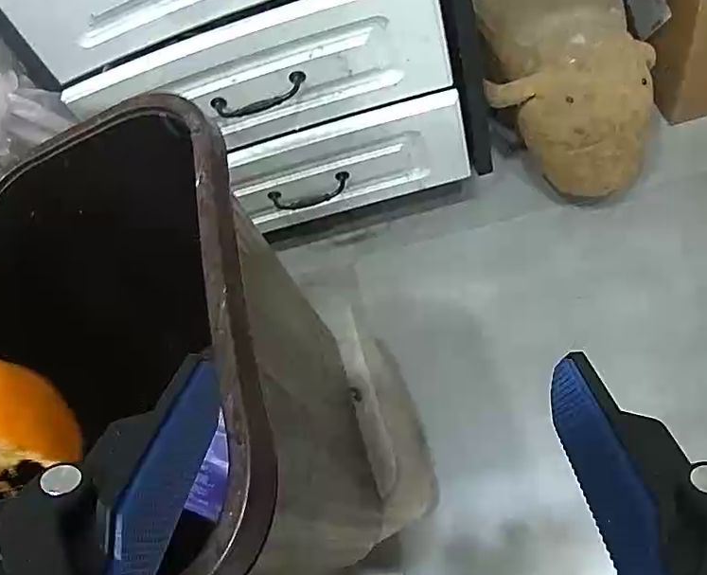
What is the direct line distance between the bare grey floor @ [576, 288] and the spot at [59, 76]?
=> 71.5 cm.
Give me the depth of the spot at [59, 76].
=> 57.1 cm.
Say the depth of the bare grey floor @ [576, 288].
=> 76.5 cm.
